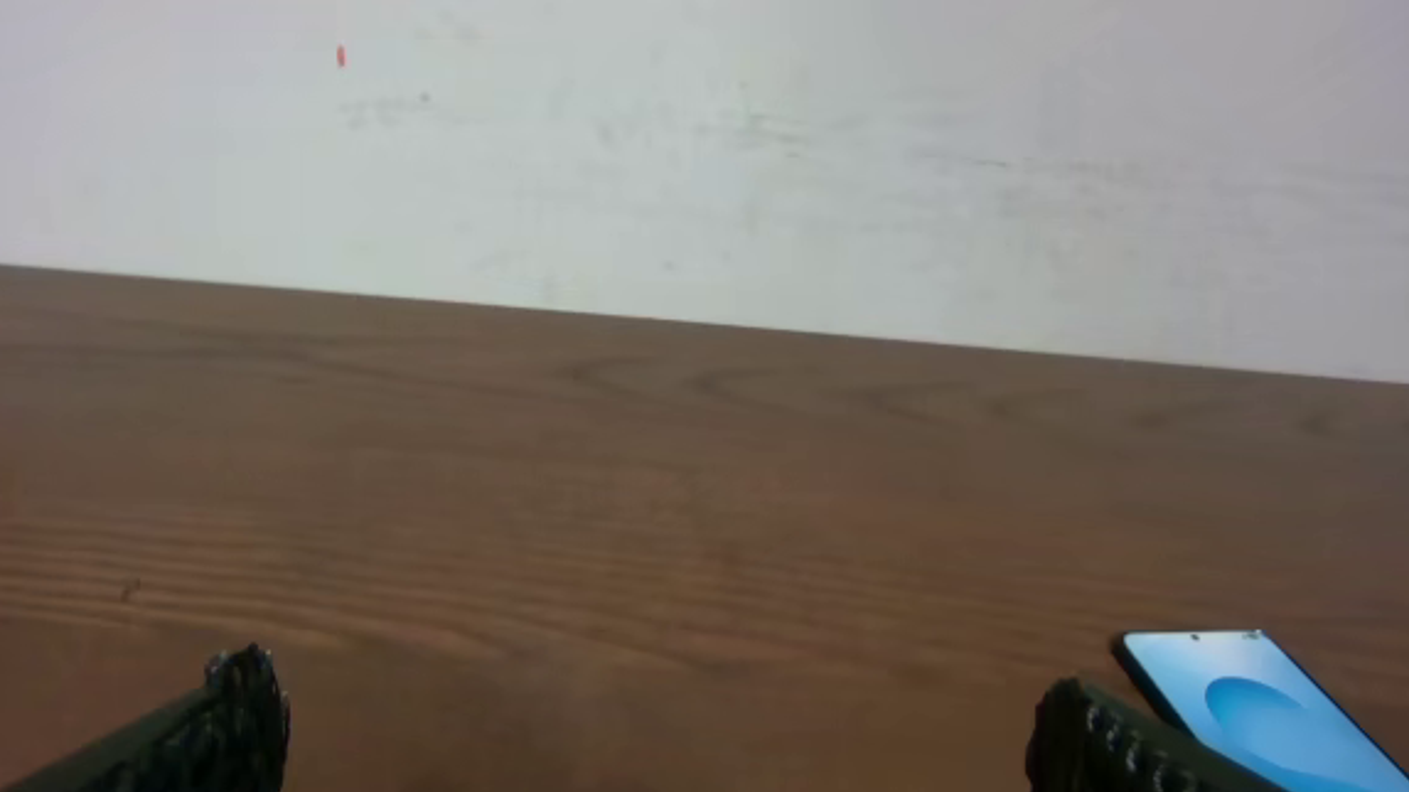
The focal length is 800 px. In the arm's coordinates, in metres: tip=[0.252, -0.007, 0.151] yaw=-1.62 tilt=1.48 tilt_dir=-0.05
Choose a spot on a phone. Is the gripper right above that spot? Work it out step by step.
Phone: pixel (1223, 685)
Going straight down, the gripper lands: below the picture
Offset right in the picture ≈ 0.249 m
Offset up in the picture ≈ 0.165 m
Picture right, in the arm's axes = (cos(yaw), sin(yaw)) = (cos(-1.62), sin(-1.62)) = (-0.049, -0.999)
Picture up, in the arm's axes = (-sin(yaw), cos(yaw)) = (0.999, -0.049)
Move = offset right * picture right + offset up * picture up = 0.249 * (-0.049, -0.999) + 0.165 * (0.999, -0.049) = (0.153, -0.257) m
New position = tip + move = (0.252, -0.007) + (0.153, -0.257) = (0.405, -0.264) m
Length of the move = sqrt(0.153^2 + (-0.257)^2) = 0.299 m
Lined up (within 0.02 m)? 0.299 >= 0.02, so no
